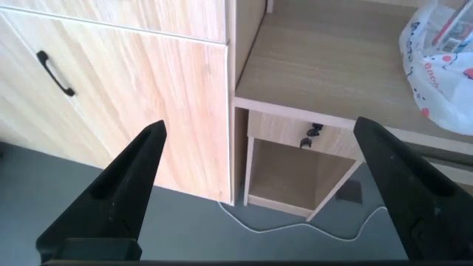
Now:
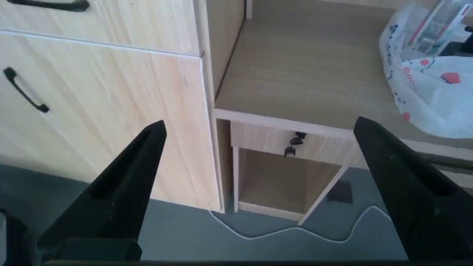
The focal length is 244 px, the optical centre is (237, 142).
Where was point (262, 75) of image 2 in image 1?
[282, 67]
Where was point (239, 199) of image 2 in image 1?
[250, 192]
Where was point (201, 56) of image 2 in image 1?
[227, 44]
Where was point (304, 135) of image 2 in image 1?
[321, 127]
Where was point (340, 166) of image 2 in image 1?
[354, 161]
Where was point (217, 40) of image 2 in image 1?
[242, 29]
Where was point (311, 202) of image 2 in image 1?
[321, 198]
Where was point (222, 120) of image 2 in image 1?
[240, 109]
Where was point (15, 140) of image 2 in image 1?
[39, 123]
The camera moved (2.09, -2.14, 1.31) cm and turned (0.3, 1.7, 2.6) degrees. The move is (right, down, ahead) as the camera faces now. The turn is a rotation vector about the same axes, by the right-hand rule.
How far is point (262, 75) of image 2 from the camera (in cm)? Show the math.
Match in image 1: (282, 67)
Lens distortion: small
With the camera's turn undone = (282, 67) rotated by (-0.3, -1.7, -2.6) degrees = (271, 67)
Parallax in x = 271 - 262 = 9 px, too small to triangulate
Depth by eye ≈ 51.4 cm
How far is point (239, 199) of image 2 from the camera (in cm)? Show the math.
Match in image 1: (250, 192)
Lens distortion: small
With the camera's turn undone = (250, 192) rotated by (-0.3, -1.7, -2.6) degrees = (245, 193)
Parallax in x = 245 - 239 = 6 px, too small to triangulate
Depth by eye ≈ 95.5 cm
